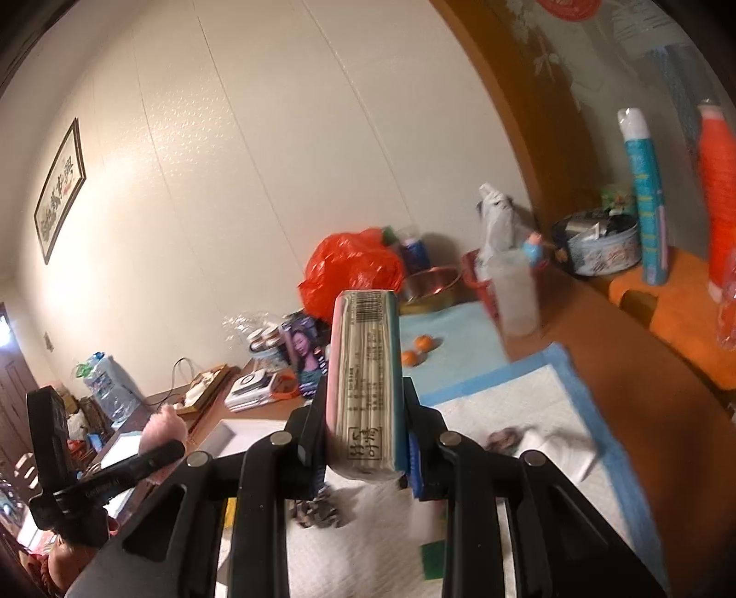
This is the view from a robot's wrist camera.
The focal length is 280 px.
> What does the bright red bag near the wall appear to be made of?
The bright red bag appears to be made of thin plastic.
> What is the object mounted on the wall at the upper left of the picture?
It is a framed piece of artwork with a dark frame.
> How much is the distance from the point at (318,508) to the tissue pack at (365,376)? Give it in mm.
285
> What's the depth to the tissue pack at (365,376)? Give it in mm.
103
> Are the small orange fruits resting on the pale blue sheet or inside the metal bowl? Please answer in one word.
Sheet
